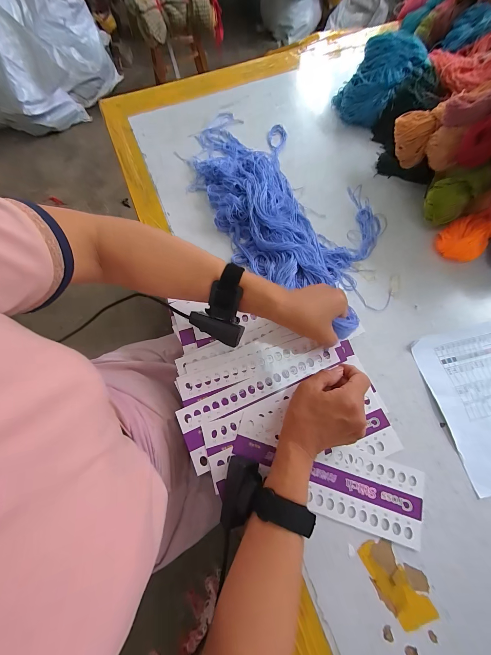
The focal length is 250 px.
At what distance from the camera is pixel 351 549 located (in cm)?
29.8

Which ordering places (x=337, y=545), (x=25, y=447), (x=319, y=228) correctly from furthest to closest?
(x=319, y=228), (x=337, y=545), (x=25, y=447)

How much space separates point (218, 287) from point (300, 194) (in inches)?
12.52

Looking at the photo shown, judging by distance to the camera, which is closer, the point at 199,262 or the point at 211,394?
the point at 199,262

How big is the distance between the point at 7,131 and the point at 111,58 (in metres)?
0.788

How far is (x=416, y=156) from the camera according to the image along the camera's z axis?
0.452 m

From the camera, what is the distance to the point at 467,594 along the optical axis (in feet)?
0.947

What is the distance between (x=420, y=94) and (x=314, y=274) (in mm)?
426

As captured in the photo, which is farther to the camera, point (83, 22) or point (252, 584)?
point (83, 22)

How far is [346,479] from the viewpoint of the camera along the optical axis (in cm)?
32.1

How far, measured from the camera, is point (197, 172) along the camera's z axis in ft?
1.633

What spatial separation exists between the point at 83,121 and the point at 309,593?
2.298 metres

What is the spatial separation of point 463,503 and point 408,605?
0.134 meters

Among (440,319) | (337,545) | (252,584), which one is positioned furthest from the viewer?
(440,319)

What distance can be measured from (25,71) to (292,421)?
202.0cm

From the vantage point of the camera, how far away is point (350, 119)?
0.528 metres

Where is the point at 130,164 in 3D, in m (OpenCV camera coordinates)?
(-0.236, -0.333, 0.516)

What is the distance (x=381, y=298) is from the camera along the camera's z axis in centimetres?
40.9

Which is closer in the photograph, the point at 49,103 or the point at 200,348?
the point at 200,348

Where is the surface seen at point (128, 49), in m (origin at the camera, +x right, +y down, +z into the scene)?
(-0.737, -1.754, 1.595)

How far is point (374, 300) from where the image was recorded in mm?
408

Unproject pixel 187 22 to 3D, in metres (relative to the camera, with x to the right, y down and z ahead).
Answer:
(-0.282, -1.466, 1.218)

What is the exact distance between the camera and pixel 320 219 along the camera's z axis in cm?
46.4
